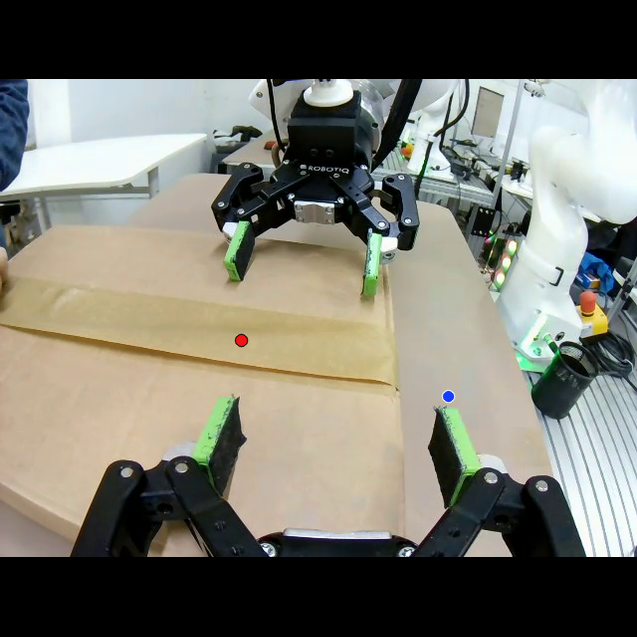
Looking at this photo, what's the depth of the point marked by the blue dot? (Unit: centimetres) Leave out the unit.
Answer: 31.8
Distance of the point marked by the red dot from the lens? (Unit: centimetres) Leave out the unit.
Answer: 19.8
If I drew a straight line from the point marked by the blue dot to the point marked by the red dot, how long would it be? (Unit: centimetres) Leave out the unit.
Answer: 21.1
